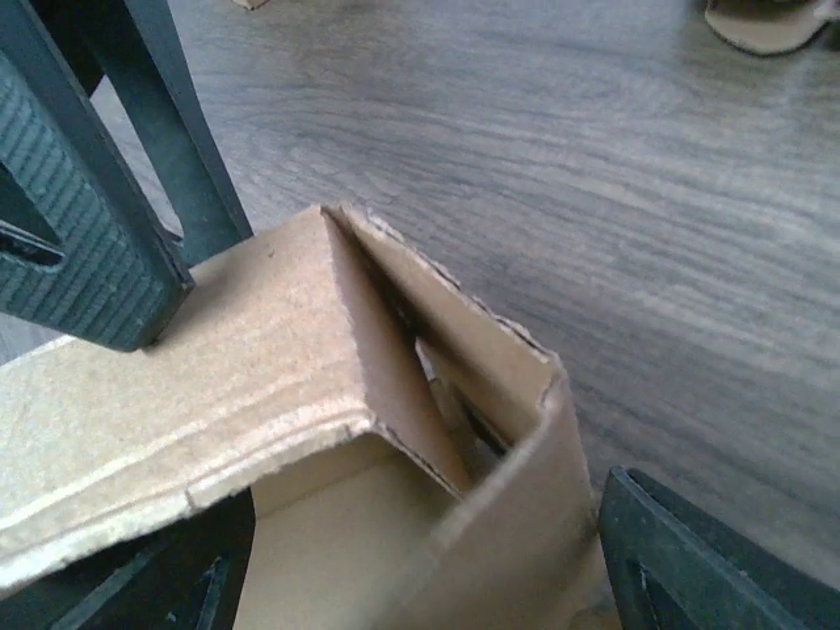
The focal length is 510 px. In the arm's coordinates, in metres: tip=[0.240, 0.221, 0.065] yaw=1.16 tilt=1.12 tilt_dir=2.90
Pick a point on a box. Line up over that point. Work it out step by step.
Box: pixel (284, 386)
Going straight down, the gripper lands at: (425, 499)
Offset right in the picture ≈ -0.004 m
Offset up in the picture ≈ 0.001 m
Picture right, in the arm's axes = (cos(yaw), sin(yaw)) = (cos(1.16), sin(1.16)) = (0.399, 0.917)
Picture up, in the arm's axes = (-sin(yaw), cos(yaw)) = (-0.917, 0.399)
Move = offset right * picture right + offset up * picture up = -0.004 * (0.399, 0.917) + 0.001 * (-0.917, 0.399) = (-0.003, -0.003) m
New position = tip + move = (0.240, 0.221) + (-0.003, -0.003) = (0.237, 0.218) m
Length of the move = sqrt((-0.003)^2 + (-0.003)^2) = 0.004 m
Lined up already (within 0.02 m)? 0.004 < 0.02, so yes
